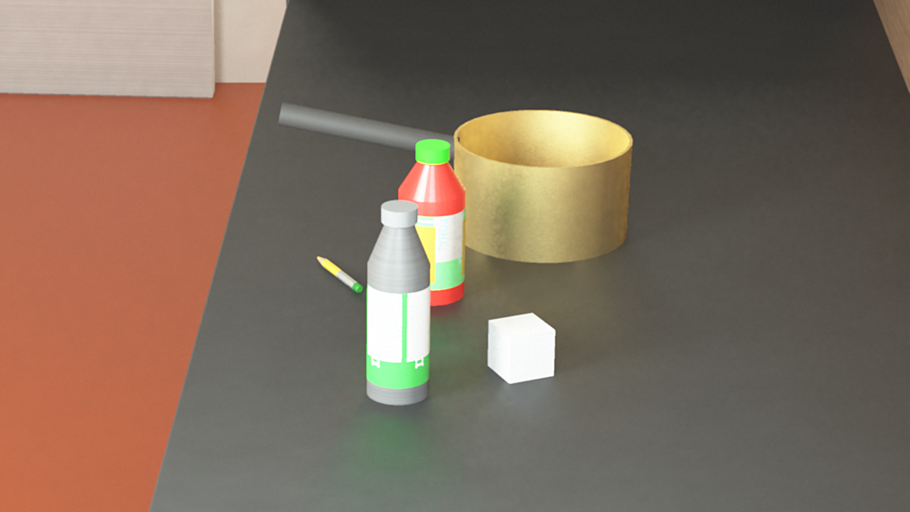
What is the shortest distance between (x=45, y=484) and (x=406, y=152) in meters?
0.979

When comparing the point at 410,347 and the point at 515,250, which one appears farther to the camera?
the point at 515,250

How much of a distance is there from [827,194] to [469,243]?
0.394 meters

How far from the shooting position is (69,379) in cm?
412.0

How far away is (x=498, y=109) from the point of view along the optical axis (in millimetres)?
3187

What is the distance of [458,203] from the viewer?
263.5 centimetres

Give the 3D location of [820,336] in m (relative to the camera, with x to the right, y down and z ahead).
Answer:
(0.323, 0.071, 2.607)

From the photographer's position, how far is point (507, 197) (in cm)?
274.4

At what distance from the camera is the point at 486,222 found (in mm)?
2767

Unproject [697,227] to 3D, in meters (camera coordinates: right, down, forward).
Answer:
(0.234, -0.028, 2.857)

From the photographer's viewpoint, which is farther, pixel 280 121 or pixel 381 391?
pixel 280 121

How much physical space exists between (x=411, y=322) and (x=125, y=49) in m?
2.923

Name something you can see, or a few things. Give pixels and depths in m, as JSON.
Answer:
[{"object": "pencil", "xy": [340, 274], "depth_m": 2.708}, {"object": "bottle", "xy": [398, 309], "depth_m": 2.421}]

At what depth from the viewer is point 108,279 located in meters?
4.473

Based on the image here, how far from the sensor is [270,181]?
2.959 meters

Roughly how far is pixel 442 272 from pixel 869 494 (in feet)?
1.668

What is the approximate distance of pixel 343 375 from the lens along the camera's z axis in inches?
98.70

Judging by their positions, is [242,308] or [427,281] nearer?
[427,281]
